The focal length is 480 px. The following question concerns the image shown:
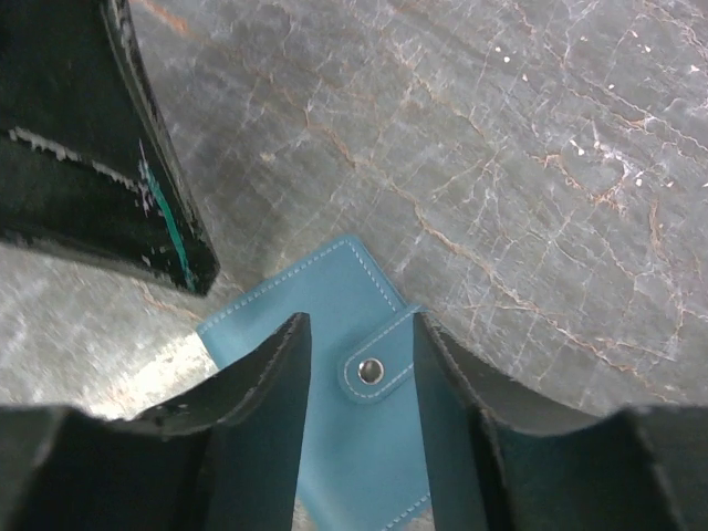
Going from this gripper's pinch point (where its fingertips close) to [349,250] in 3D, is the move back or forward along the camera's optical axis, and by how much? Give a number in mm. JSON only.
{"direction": "forward", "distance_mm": 45}

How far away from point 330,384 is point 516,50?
0.191 meters

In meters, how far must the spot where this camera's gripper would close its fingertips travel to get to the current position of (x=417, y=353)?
0.023

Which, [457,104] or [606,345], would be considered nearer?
[606,345]

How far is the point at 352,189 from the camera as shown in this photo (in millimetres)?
221

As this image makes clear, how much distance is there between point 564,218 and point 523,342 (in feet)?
0.205

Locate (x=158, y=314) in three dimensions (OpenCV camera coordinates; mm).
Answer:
(-83, 21, 204)

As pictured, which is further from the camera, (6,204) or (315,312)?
(315,312)

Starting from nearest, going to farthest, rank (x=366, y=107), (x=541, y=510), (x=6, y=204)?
(x=541, y=510) < (x=6, y=204) < (x=366, y=107)

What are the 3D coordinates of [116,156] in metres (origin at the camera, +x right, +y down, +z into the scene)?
(-0.060, -0.028, 0.122)

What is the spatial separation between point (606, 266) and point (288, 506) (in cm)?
18.0

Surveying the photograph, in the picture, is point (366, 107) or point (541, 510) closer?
point (541, 510)

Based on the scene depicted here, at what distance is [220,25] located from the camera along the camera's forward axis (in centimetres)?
24.0

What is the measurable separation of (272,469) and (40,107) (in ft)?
0.310

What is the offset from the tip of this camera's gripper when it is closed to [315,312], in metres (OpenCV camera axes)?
(-0.017, 0.001, 0.037)

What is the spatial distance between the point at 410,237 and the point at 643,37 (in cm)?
17.0

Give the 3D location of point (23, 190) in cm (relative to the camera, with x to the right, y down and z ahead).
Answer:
(-7.6, -1.7, 11.2)

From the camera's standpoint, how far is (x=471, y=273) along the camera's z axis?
8.38 inches

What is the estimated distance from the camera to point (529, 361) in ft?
0.669

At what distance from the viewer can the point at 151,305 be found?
205 millimetres

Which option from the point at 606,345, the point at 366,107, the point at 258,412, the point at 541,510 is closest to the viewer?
the point at 541,510

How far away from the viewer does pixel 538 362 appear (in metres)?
0.204

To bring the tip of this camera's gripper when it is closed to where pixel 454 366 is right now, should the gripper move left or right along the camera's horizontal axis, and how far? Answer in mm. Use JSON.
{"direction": "right", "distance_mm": 18}

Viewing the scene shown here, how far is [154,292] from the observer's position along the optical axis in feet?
0.677

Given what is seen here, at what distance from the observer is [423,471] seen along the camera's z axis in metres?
0.175

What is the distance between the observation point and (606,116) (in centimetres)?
23.5

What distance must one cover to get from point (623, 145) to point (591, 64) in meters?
0.047
